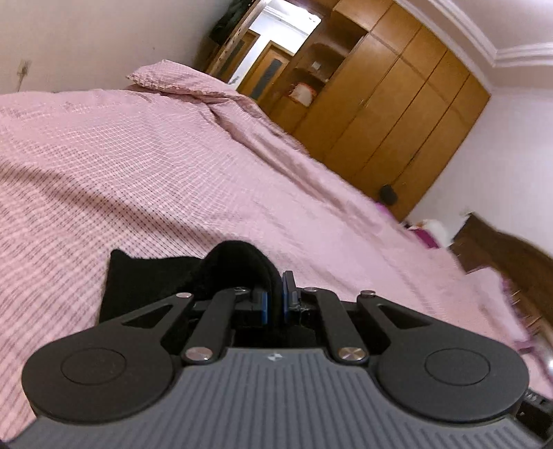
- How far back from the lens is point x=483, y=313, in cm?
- roughly 92.6 centimeters
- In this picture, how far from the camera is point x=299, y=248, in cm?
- roughly 47.3 centimeters
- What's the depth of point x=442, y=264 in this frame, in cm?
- roughly 129.2 centimeters
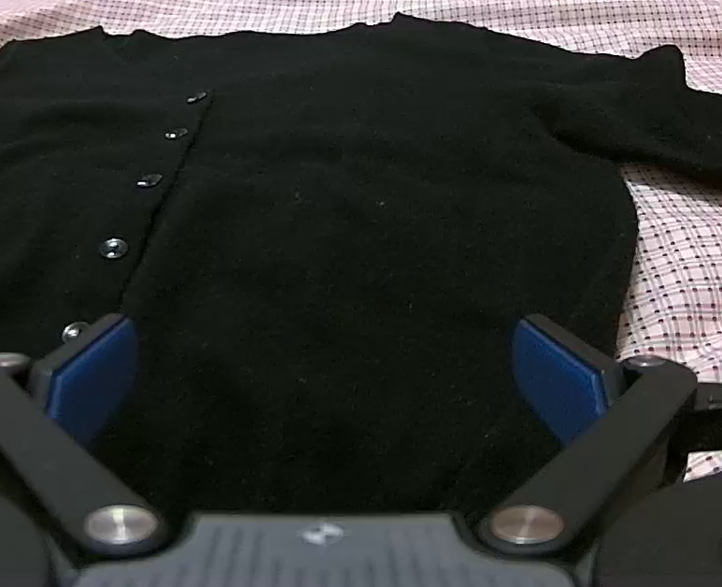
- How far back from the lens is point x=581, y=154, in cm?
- roughly 35.3 centimeters
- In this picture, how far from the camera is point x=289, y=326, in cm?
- roughly 25.7 centimeters
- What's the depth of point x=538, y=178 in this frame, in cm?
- roughly 33.2 centimeters
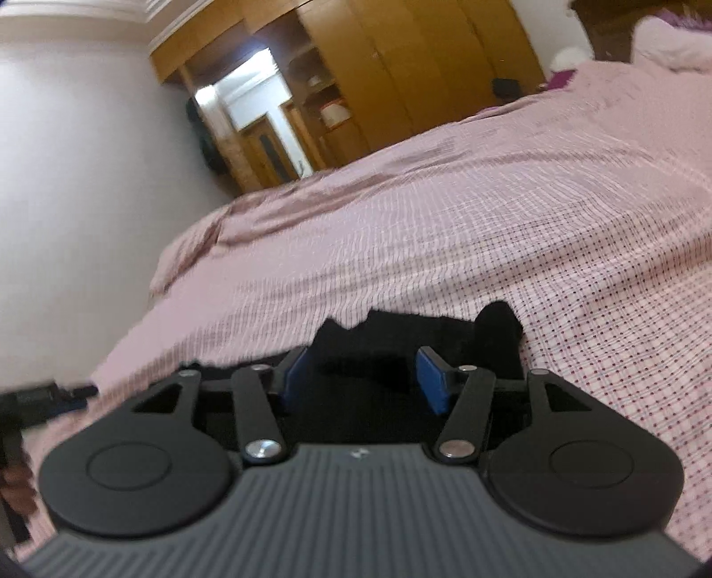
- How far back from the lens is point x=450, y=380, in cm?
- roughly 9.5 centimeters
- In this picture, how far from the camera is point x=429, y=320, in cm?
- roughly 27.2 centimeters
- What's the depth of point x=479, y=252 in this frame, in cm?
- roughly 32.4 centimeters
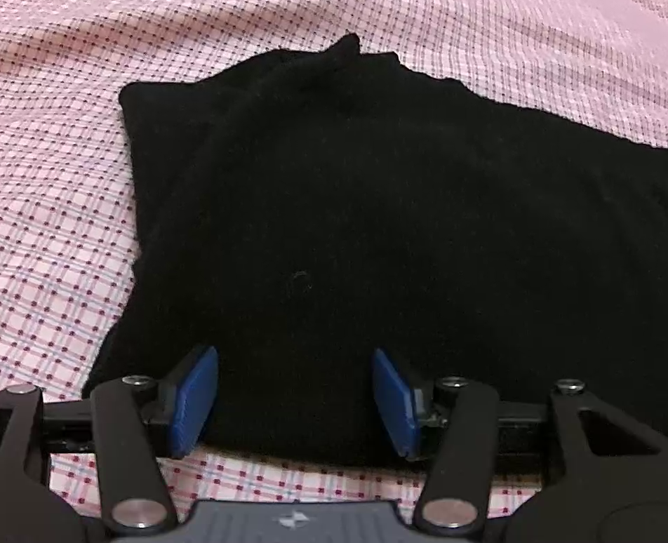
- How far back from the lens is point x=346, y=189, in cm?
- roughly 20.6 centimeters
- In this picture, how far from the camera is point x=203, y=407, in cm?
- roughly 12.3 centimeters
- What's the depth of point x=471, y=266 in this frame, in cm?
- roughly 19.2 centimeters
